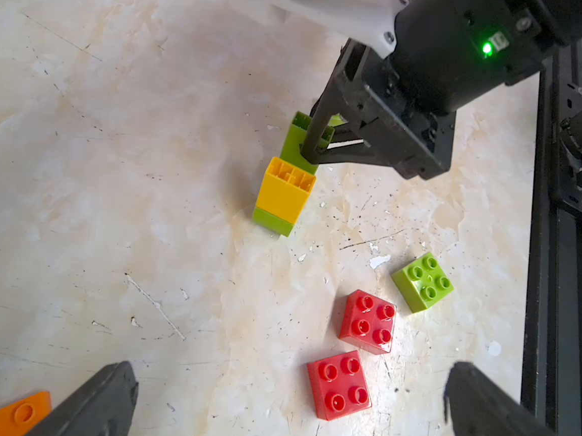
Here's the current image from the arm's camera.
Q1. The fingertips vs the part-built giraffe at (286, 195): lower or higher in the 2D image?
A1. lower

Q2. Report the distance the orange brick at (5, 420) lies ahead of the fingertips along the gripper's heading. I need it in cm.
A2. ~4.5 centimeters

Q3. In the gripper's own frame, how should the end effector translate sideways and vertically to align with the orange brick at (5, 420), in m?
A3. left 0.147 meters and down 0.093 meters

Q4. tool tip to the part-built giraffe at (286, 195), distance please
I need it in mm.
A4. ~140 millimeters

